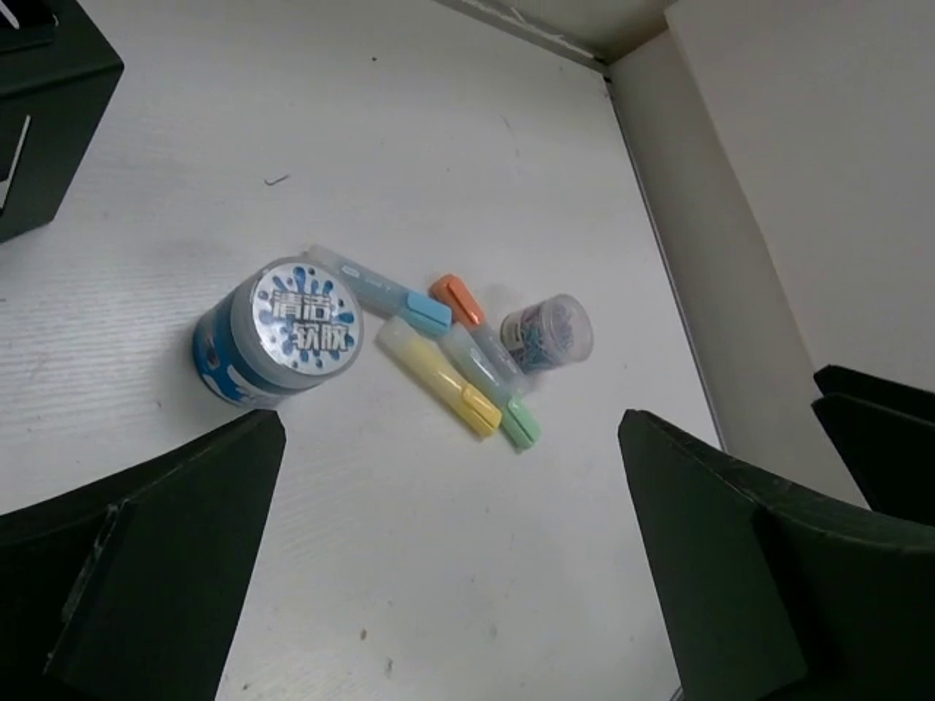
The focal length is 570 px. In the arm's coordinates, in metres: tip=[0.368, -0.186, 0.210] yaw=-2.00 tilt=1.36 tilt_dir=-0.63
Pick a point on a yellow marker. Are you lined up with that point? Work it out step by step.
Yellow marker: at (398, 336)
Going straight down, the gripper lands at: (190, 504)
Error right in the picture ≈ 0.113 m
Error up in the picture ≈ 0.125 m
Picture right, in the arm's axes = (cos(yaw), sin(yaw)) = (cos(-2.00), sin(-2.00)) = (-0.416, -0.909)
Picture up, in the arm's axes = (-sin(yaw), cos(yaw)) = (0.909, -0.416)
Move = error right * picture right + error up * picture up = 0.113 * (-0.416, -0.909) + 0.125 * (0.909, -0.416) = (0.067, -0.155) m
Goal = tip + move = (0.368, -0.186) + (0.067, -0.155) = (0.435, -0.341) m
Length of the move = sqrt(0.067^2 + (-0.155)^2) = 0.169 m
Lined up (within 0.02 m)? 0.169 >= 0.02, so no
